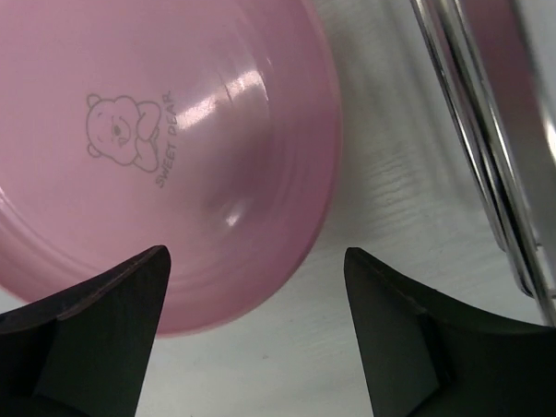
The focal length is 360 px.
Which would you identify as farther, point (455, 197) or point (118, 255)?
point (118, 255)

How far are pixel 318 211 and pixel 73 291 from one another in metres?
0.110

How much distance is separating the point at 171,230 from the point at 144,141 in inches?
1.86

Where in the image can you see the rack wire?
[477,152]

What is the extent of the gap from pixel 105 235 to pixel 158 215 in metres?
0.034

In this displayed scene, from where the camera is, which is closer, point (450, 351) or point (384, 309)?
point (450, 351)

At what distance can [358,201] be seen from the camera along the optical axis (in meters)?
0.174

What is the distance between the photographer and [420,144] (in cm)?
16.2

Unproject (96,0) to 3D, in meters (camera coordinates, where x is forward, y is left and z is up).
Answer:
(0.152, 0.078, 0.089)

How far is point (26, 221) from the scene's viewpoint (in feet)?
0.639

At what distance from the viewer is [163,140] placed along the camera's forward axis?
172 mm

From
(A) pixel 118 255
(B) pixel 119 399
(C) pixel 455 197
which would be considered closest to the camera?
(B) pixel 119 399

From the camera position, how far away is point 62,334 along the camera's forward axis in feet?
0.236

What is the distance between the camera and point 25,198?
0.190 m

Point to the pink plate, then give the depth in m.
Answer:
[145, 152], 0.175 m

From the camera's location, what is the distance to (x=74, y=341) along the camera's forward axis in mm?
76

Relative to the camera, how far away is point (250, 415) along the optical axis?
9.10 inches

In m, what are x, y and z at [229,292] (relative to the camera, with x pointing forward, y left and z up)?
(0.195, 0.027, -0.046)

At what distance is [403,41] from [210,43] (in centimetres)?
8.0
